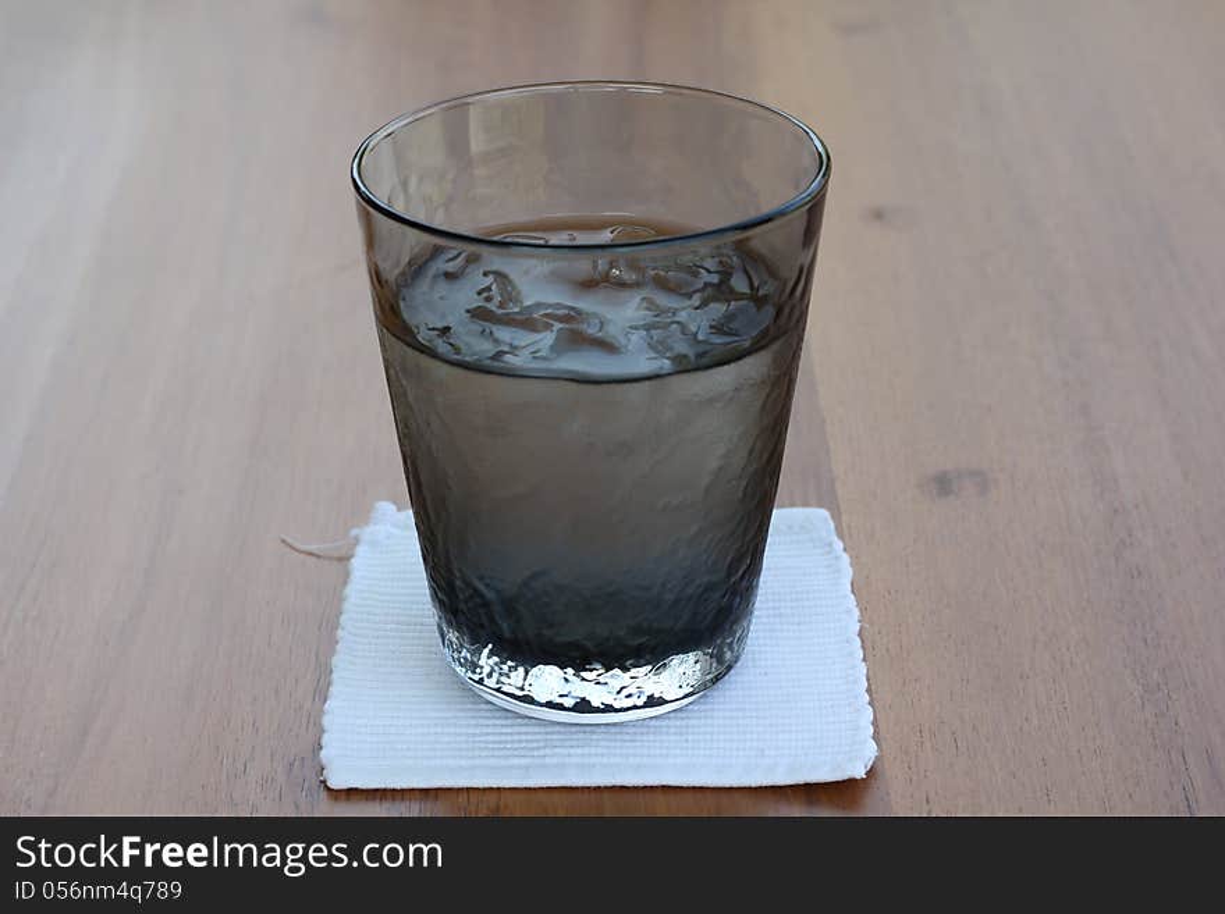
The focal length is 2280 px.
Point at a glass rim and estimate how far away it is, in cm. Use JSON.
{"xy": [588, 246], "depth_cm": 36.6}
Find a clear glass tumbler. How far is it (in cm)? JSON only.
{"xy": [592, 377], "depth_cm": 38.7}
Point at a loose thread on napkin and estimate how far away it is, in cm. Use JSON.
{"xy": [325, 548], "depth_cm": 48.1}
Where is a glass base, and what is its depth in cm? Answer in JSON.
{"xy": [592, 683], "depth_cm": 42.3}
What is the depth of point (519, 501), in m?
0.40
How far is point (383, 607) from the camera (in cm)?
46.1
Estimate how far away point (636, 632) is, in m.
0.42
